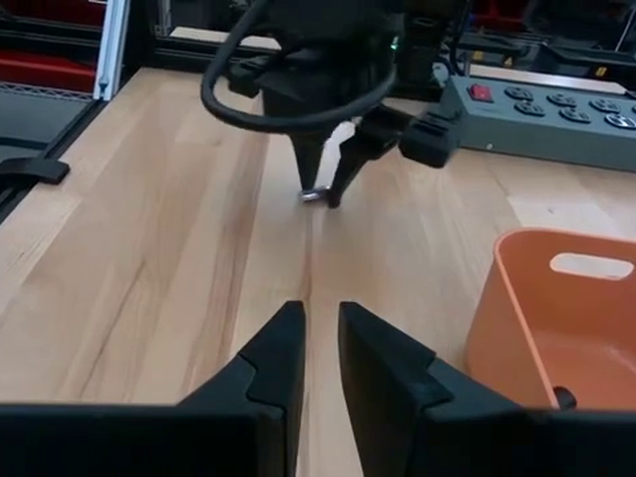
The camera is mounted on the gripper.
sideways move to the orange bin at pixel [584, 331]:
177 mm to the right.
up/down move to align with the orange bin at pixel [584, 331] (tool frame):
90 mm down.
the orange bin at pixel [584, 331] depth estimate:
264 mm.
